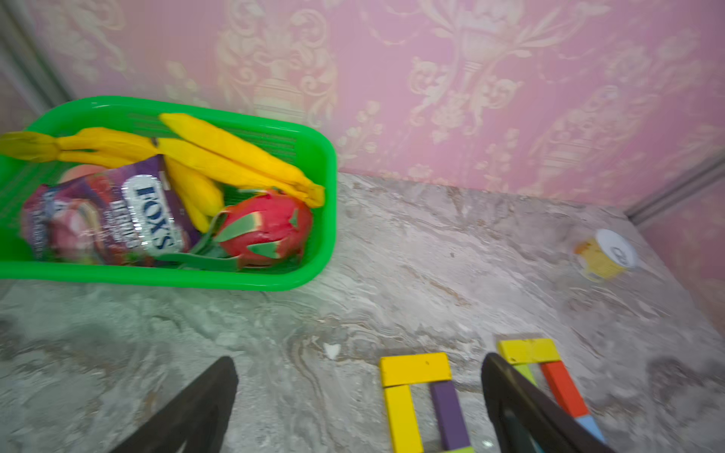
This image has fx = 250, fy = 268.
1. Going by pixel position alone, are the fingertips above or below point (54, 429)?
Above
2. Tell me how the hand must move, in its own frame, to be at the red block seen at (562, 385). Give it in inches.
Right by 10.9 in, down by 9.9 in and forward by 5.9 in
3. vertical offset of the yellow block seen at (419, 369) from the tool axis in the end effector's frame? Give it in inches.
Down by 8.3 in
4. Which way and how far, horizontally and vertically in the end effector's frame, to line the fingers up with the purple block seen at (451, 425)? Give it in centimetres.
Right by 10.7 cm and down by 23.9 cm
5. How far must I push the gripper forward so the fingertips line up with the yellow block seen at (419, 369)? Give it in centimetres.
14.5 cm
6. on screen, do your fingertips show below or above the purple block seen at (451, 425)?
Above
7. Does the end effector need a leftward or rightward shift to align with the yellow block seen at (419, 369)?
Right
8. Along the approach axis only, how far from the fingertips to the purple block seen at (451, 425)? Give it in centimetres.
10.0 cm
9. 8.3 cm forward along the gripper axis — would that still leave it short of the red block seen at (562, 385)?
Yes
